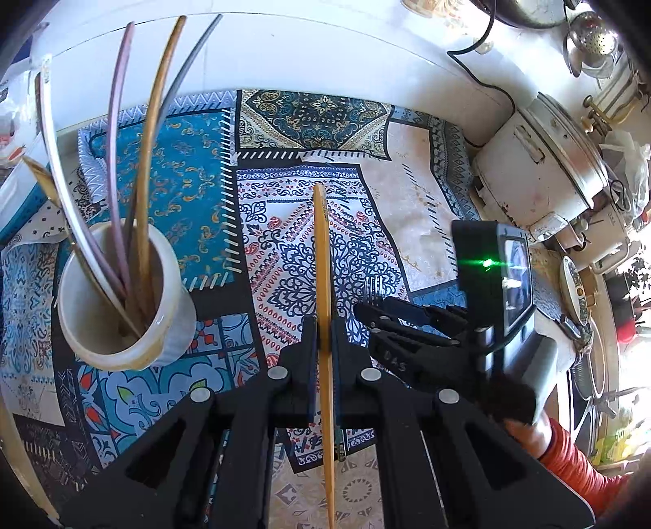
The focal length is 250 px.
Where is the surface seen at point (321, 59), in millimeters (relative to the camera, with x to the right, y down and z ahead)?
(-6, -269, 251)

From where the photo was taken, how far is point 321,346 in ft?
0.368

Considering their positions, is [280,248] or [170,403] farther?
[280,248]

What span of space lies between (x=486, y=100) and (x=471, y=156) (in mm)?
137

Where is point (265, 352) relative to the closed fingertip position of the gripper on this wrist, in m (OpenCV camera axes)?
(-0.052, 0.043, 0.072)

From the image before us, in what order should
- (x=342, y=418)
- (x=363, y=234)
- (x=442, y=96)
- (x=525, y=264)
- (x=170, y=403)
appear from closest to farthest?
1. (x=342, y=418)
2. (x=525, y=264)
3. (x=170, y=403)
4. (x=363, y=234)
5. (x=442, y=96)

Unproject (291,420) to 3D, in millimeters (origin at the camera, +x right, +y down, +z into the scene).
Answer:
(-11, 49, 65)

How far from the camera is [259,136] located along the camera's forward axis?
0.311 metres

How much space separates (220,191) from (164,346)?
0.196 m

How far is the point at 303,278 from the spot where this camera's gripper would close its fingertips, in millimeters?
118

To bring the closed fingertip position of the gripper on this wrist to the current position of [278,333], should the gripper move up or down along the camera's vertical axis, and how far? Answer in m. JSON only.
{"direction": "down", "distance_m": 0.028}

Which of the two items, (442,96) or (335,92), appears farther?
(442,96)

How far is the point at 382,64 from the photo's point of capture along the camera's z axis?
0.270 meters

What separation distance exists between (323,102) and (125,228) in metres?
0.304

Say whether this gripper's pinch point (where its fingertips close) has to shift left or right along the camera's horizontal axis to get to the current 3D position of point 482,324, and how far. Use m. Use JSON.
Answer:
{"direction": "right", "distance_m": 0.082}

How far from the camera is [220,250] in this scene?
228mm

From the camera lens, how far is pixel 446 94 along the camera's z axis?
1.087 feet

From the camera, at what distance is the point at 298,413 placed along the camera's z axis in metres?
0.065

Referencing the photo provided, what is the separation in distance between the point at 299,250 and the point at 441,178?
1.069 feet

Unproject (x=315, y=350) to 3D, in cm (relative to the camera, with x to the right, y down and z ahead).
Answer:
(-0.4, 3.4, 9.4)

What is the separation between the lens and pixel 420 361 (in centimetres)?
12.7

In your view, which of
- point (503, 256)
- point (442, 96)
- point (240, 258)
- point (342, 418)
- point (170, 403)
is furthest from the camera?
point (442, 96)

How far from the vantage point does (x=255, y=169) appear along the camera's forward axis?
11.16 inches

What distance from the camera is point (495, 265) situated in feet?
0.337

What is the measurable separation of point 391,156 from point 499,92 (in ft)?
0.944

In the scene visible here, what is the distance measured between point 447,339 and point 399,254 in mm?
156

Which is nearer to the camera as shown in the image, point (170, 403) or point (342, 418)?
point (342, 418)
